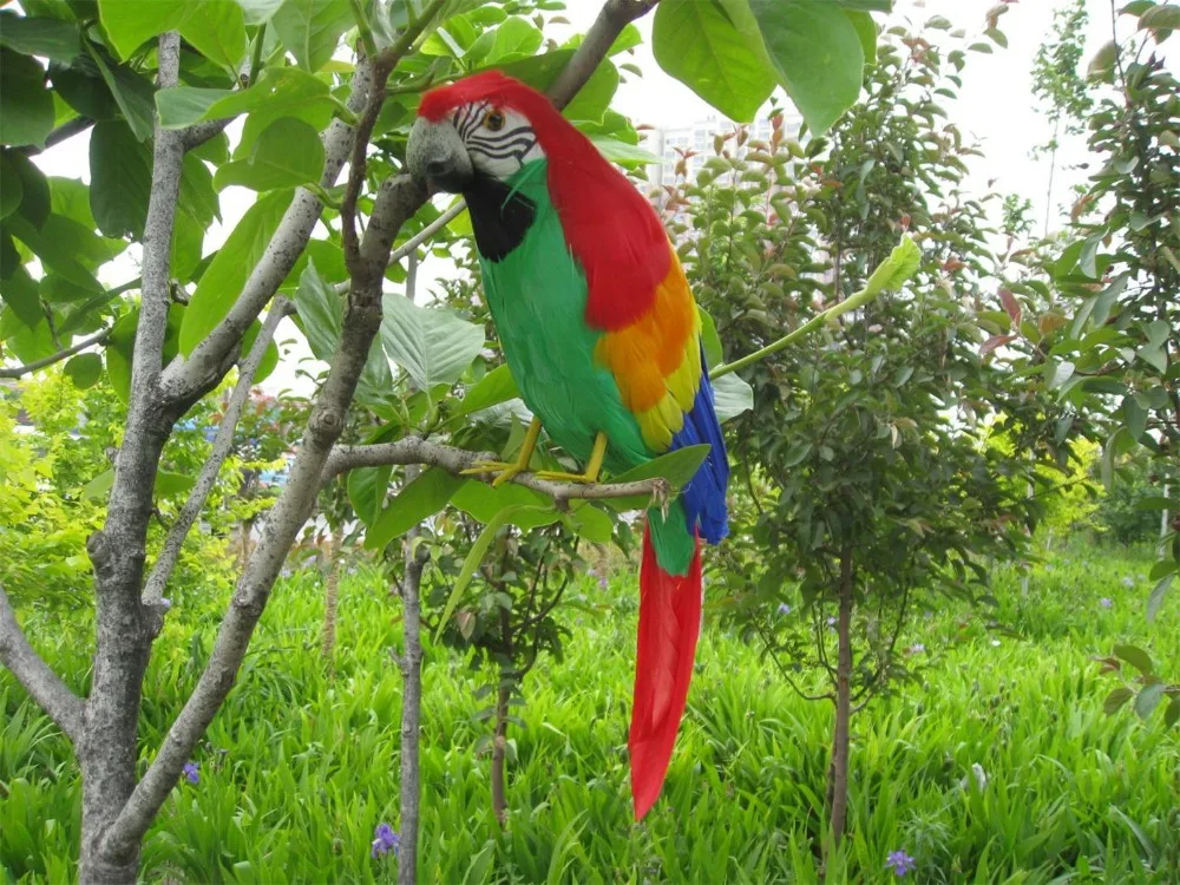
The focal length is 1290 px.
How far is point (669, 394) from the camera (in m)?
0.713
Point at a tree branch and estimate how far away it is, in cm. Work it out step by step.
Pixel: (277, 516)
Edge pixels: (122, 851), (419, 185)
Span in the image = √((419 − 122)² + (851 − 185)²) = 729 px
Physical span ≈ 38.8 cm
Distance = focal length × physical span / span in the image = 1290 × 38.8 / 729 = 68.7 cm
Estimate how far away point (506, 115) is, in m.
0.629
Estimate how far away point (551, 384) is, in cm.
71.0
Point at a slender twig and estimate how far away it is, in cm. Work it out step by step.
Pixel: (470, 460)
Edge pixels: (333, 451), (668, 493)
Span in the image = √((668 − 333)² + (493 − 451)²) = 338 px
Physical span ≈ 17.7 cm
Distance = focal length × physical span / span in the image = 1290 × 17.7 / 338 = 67.6 cm
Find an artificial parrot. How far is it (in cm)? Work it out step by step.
Pixel: (589, 348)
Edge pixels: (495, 71), (648, 808)
Span in the image = √((648 − 495)² + (808 − 71)²) = 753 px
Physical span ≈ 40.8 cm
Distance = focal length × physical span / span in the image = 1290 × 40.8 / 753 = 69.9 cm
